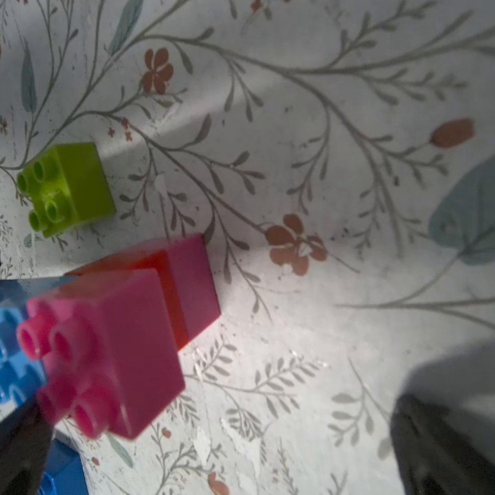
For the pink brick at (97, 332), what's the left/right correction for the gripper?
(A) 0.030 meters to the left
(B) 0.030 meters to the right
A
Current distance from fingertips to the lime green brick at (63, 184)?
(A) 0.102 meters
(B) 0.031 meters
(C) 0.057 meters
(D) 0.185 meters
A
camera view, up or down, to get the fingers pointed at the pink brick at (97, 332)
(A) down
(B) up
B
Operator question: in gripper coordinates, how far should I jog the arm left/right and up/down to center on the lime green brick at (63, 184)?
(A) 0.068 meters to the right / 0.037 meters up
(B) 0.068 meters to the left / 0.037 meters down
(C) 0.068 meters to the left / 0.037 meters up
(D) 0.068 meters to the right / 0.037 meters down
C
